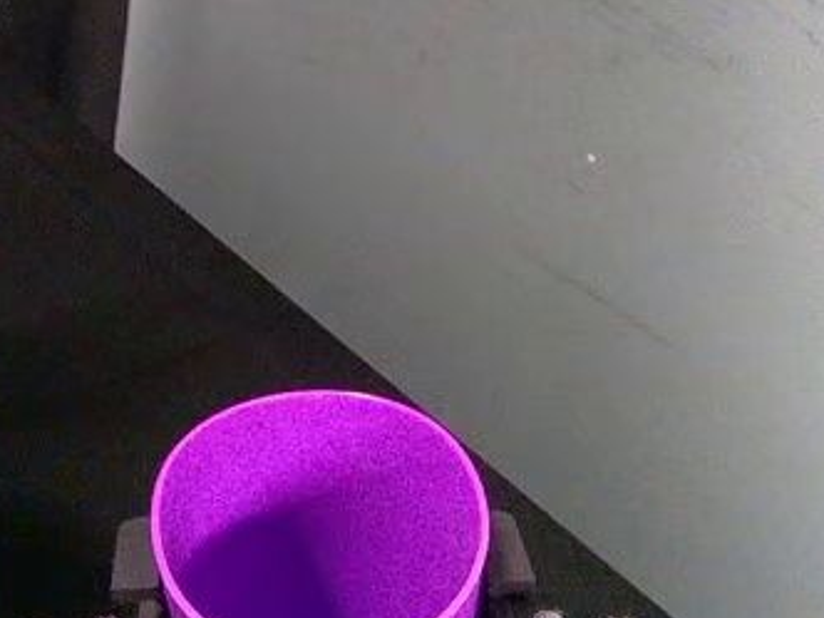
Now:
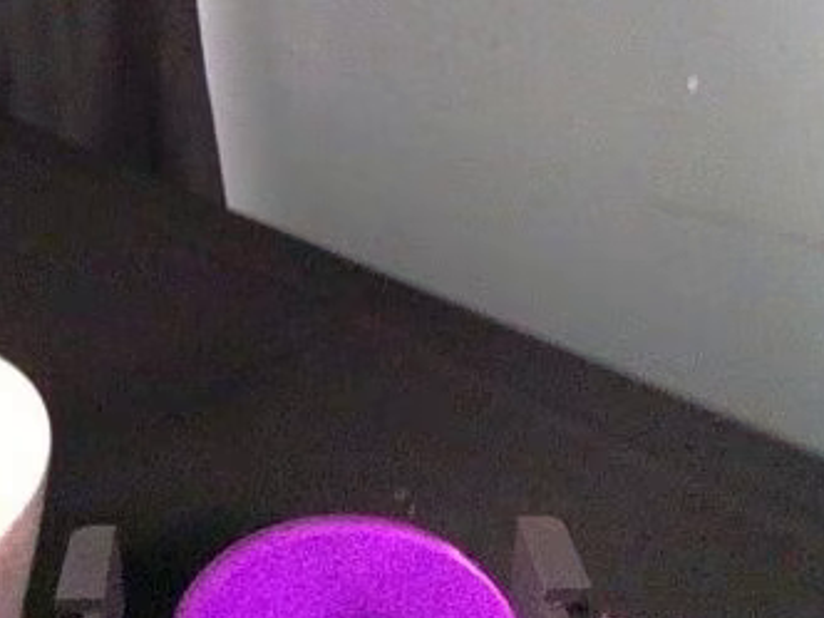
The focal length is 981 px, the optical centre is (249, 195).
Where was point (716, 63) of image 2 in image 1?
[616, 146]
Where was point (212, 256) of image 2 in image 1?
[114, 228]
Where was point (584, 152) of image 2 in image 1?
[472, 183]
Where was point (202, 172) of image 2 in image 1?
[99, 92]
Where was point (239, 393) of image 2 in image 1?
[119, 392]
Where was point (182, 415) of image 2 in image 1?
[60, 404]
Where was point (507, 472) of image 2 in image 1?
hidden
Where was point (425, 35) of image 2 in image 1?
[357, 24]
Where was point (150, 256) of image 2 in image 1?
[51, 211]
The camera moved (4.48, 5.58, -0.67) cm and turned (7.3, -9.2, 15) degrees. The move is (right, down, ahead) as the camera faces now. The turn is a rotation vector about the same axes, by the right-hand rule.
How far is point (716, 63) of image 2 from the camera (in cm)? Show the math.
Match in image 1: (616, 146)
Lens distortion: small
Without the rotation = (616, 146) rotated by (-7.3, 9.2, -15) degrees = (794, 149)
Parallax in y = 149 − 63 = 86 px
Pixels from centre = 149 − 195 = -46 px
Depth = (focal length × move down − pixels from centre × move ahead) / parallax = (981 × 5.58 − (-46) × (-0.67)) / 86 = (5473.98 − 30.82) / 86 = 5443.16 / 86 = 63.3 cm
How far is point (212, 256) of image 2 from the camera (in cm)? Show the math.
Match in image 1: (114, 228)
Lens distortion: small
Without the rotation = (114, 228) rotated by (-7.3, 9.2, -15) degrees = (300, 366)
Parallax in y = 366 − 256 = 110 px
Pixels from centre = 366 − 195 = 171 px
Depth = (focal length × move down − pixels from centre × move ahead) / parallax = (981 × 5.58 − 171 × (-0.67)) / 110 = (5473.98 − (-114.57)) / 110 = 5588.55 / 110 = 50.8 cm
